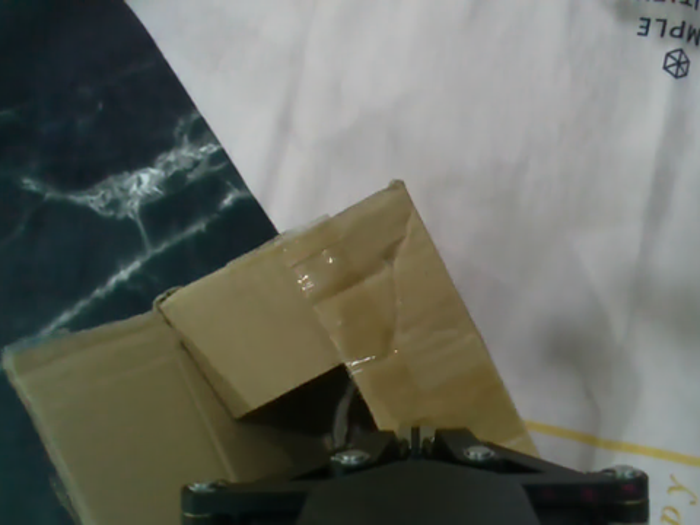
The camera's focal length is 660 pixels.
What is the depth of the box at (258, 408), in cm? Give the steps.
Real span ~ 14.3 cm
Edges: (67, 493), (468, 315)
Span in the image = sqrt((468 - 67)**2 + (493 - 315)**2) = 439 px
Distance = focal length * real span / span in the image = 660 * 14.3 / 439 = 21.5 cm
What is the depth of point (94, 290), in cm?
39.9
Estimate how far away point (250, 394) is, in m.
0.25
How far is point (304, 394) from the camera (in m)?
0.31
